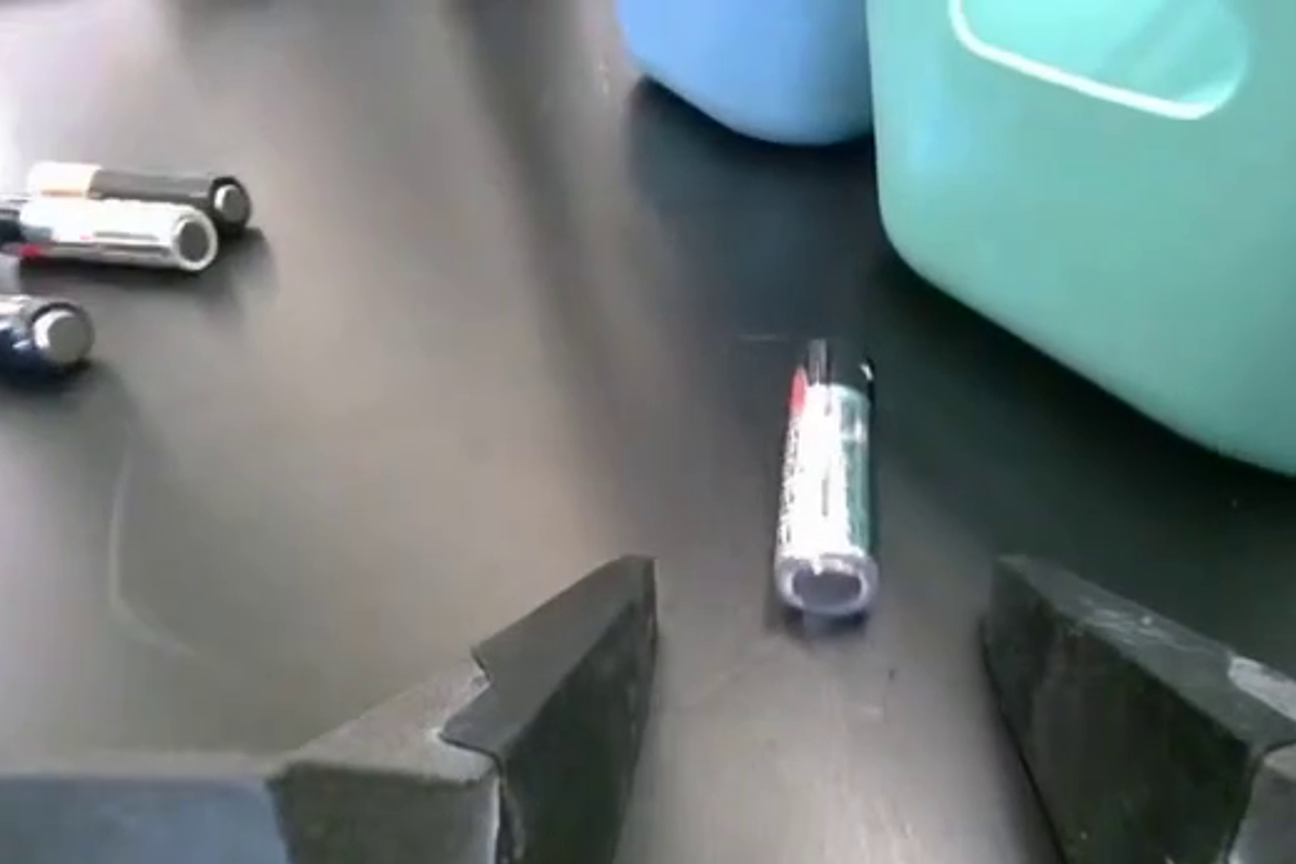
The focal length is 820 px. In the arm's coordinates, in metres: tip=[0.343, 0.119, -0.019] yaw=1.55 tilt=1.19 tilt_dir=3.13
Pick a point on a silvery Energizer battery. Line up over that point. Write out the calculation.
Silvery Energizer battery: at (825, 565)
Going straight down, the gripper lands at: (825, 596)
Error right in the image ~ -0.001 m
Error up in the image ~ -0.008 m, ignoring height (the point only appears above the landing spot because of the viewpoint)
Image right, in the arm's axes = (cos(yaw), sin(yaw)) = (cos(1.55), sin(1.55)) = (0.021, 1.000)
Image up, in the arm's axes = (-sin(yaw), cos(yaw)) = (-1.000, 0.021)
Move = error right * image right + error up * image up = -0.001 * (0.021, 1.000) + (-0.008) * (-1.000, 0.021) = (0.008, -0.001) m
Target = tip + move = (0.343, 0.119) + (0.008, -0.001) = (0.351, 0.118) m
Distance to move = sqrt(0.008**2 + (-0.001)**2) = 0.008 m
Lined up before moving (within 0.02 m)? 0.008 < 0.02, so yes
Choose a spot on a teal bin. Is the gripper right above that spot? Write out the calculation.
Teal bin: at (1207, 183)
Going straight down, the gripper lands at: (825, 596)
Error right in the image ~ 0.039 m
Error up in the image ~ 0.013 m
Image right, in the arm's axes = (cos(yaw), sin(yaw)) = (cos(1.55), sin(1.55)) = (0.021, 1.000)
Image up, in the arm's axes = (-sin(yaw), cos(yaw)) = (-1.000, 0.021)
Move = error right * image right + error up * image up = 0.039 * (0.021, 1.000) + 0.013 * (-1.000, 0.021) = (-0.012, 0.039) m
Target = tip + move = (0.343, 0.119) + (-0.012, 0.039) = (0.331, 0.158) m
Distance to move = sqrt((-0.012)**2 + 0.039**2) = 0.041 m
Lined up (within 0.02 m)? 0.041 >= 0.02, so no
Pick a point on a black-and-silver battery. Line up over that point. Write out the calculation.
Black-and-silver battery: at (116, 233)
Going straight down, the gripper lands at: (825, 596)
Error right in the image ~ -0.122 m
Error up in the image ~ 0.065 m
Image right, in the arm's axes = (cos(yaw), sin(yaw)) = (cos(1.55), sin(1.55)) = (0.021, 1.000)
Image up, in the arm's axes = (-sin(yaw), cos(yaw)) = (-1.000, 0.021)
Move = error right * image right + error up * image up = -0.122 * (0.021, 1.000) + 0.065 * (-1.000, 0.021) = (-0.068, -0.121) m
Target = tip + move = (0.343, 0.119) + (-0.068, -0.121) = (0.275, -0.002) m
Distance to move = sqrt((-0.068)**2 + (-0.121)**2) = 0.139 m
Lined up before moving (within 0.02 m)? 0.139 >= 0.02, so no
